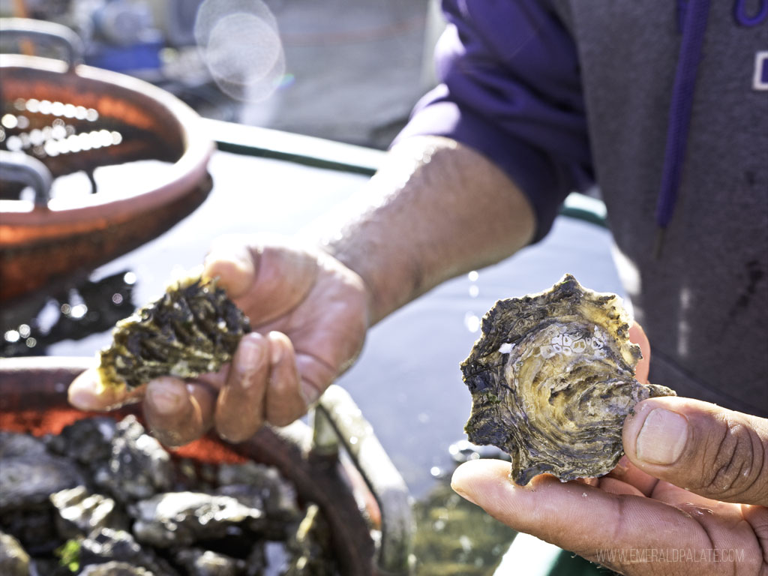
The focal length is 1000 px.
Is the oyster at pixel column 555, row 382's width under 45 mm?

no

